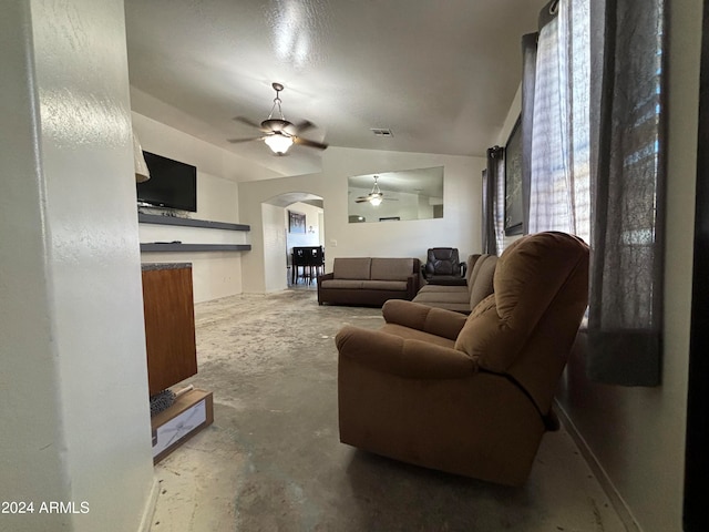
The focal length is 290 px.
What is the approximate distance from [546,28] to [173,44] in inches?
131

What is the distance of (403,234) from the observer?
5.72 m

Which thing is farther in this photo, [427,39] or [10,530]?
[427,39]

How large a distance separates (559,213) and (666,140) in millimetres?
907

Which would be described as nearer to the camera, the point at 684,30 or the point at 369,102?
the point at 684,30

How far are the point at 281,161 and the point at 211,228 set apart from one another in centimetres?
258

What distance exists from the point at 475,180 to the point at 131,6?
16.5 feet

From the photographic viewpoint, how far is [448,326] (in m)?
1.80

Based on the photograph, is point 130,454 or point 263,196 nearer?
point 130,454

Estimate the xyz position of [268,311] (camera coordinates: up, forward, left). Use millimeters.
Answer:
(-741, 4629, 1384)

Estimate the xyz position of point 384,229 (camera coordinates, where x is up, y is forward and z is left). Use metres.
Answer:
(0.73, 5.82, -0.62)

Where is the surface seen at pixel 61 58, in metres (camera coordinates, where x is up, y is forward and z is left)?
(0.46, 0.64, 0.65)

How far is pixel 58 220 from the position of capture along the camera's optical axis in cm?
61

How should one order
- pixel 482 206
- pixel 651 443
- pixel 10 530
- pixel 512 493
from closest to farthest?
pixel 10 530
pixel 651 443
pixel 512 493
pixel 482 206

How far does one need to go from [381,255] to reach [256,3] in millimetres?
4289

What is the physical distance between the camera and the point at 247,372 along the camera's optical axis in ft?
7.57

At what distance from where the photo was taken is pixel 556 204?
1.67 metres

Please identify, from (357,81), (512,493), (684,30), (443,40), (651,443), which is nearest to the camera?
(684,30)

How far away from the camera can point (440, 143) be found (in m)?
4.69

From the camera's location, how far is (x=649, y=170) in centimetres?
81

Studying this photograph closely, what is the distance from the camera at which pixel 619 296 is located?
849mm

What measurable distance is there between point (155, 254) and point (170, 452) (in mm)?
3990

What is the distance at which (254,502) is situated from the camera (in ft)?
3.65
